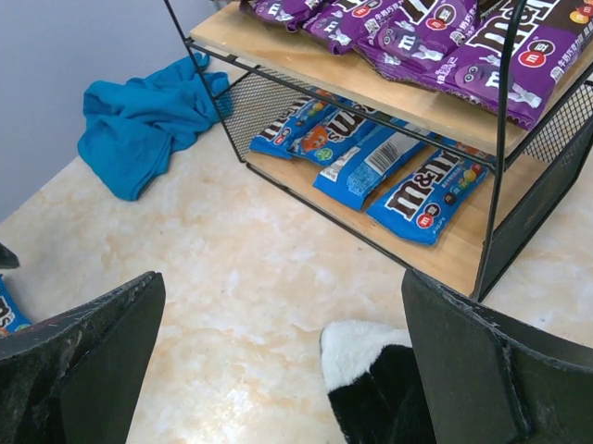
Quick one: depth of the purple candy bag near <562, 23>? (Unit: centimeters)

I'd estimate 19.8 centimeters.

The purple candy bag near <562, 23> - right of the hand or not? Yes or no?

yes

